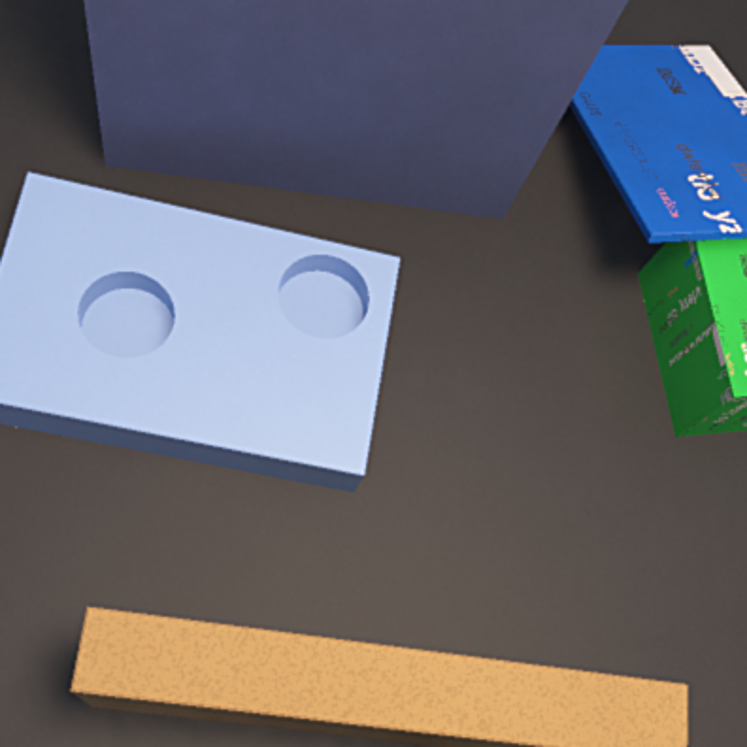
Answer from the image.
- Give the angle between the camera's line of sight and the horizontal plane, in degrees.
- 67 degrees.
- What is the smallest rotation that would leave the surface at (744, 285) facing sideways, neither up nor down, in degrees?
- 90 degrees.
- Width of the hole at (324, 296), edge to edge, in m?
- 0.038 m.
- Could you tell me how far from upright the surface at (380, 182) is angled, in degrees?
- 0 degrees.
